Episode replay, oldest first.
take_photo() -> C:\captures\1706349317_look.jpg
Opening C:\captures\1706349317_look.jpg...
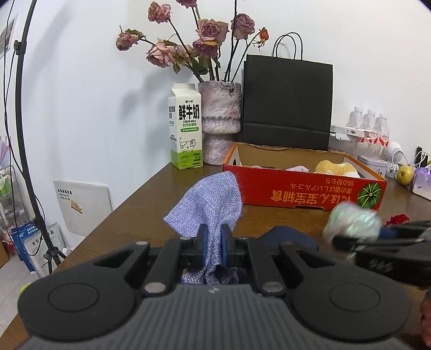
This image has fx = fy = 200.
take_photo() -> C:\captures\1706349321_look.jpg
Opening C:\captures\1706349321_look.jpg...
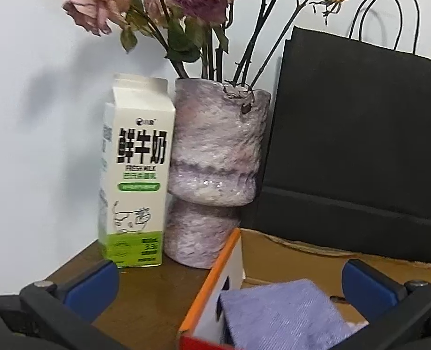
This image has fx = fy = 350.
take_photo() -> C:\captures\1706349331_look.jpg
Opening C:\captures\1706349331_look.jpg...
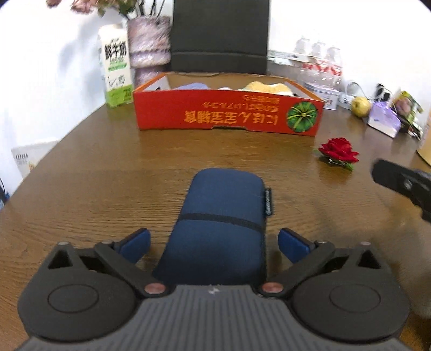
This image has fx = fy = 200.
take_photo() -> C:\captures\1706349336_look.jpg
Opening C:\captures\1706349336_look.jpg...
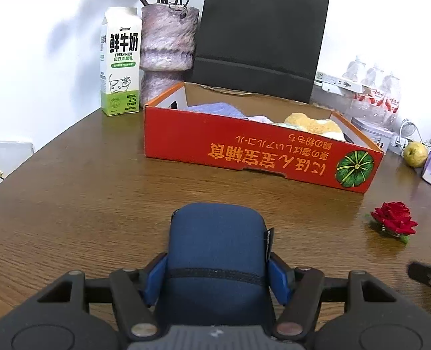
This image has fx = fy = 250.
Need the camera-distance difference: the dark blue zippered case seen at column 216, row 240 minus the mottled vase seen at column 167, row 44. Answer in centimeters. -30.2 cm.
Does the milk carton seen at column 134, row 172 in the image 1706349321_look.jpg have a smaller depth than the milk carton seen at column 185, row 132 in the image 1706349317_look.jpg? Yes.
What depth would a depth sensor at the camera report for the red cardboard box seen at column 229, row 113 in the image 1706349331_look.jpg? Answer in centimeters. 31.4 cm.
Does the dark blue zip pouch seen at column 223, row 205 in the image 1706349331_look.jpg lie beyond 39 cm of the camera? No.
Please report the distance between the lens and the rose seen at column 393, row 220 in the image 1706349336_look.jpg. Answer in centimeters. 22.7 cm.
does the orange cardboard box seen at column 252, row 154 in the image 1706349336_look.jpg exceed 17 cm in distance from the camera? Yes.
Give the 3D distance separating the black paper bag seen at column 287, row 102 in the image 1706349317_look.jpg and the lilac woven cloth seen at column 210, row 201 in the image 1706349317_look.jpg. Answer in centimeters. 44.3 cm.
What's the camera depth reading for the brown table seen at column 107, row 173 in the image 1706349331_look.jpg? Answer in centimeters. 23.5 cm.
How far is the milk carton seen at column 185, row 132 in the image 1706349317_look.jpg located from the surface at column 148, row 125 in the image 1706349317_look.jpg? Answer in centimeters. 25.4 cm.
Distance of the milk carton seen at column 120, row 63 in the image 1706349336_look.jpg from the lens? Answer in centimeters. 43.7 cm.
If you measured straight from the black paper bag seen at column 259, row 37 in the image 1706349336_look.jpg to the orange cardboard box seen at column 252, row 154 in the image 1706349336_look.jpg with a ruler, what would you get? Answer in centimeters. 29.4 cm.
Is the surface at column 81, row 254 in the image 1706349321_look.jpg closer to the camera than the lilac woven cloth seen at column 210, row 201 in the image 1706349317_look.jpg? No.
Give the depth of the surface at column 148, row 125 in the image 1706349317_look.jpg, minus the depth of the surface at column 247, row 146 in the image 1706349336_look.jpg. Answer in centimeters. 38.7 cm.
